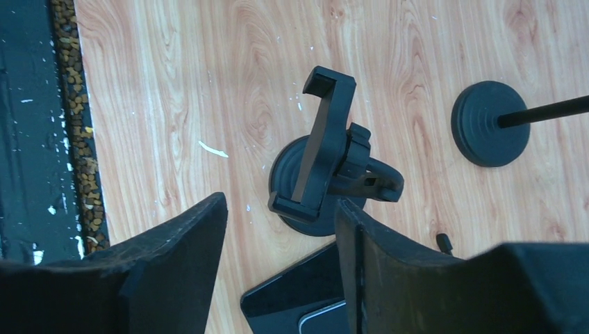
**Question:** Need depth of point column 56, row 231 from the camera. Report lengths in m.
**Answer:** Approx. 0.279 m.

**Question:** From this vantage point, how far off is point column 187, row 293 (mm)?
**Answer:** Approx. 95 mm.

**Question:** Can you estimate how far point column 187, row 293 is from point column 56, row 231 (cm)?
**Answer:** Approx. 26.4 cm.

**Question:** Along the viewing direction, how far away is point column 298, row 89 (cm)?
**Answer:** Approx. 33.8 cm.

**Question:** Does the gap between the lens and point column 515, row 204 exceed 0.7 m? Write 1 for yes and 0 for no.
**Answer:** 0

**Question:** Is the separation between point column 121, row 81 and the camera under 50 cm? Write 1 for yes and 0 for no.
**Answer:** 1

